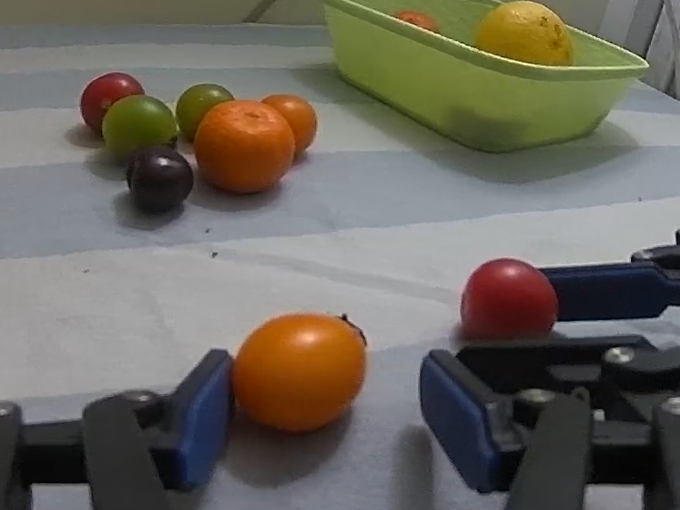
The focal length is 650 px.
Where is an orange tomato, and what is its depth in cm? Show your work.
Position in the image: (301, 371)
Endpoints: (299, 312), (299, 433)
Apparent size = 433 - 312 = 121 px
Actual size: about 3.0 cm
Depth = focal length * actual size / apparent size = 650 * 3.0 / 121 = 16.1 cm
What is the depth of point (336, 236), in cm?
24.3
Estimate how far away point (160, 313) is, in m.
0.188
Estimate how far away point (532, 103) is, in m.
0.315
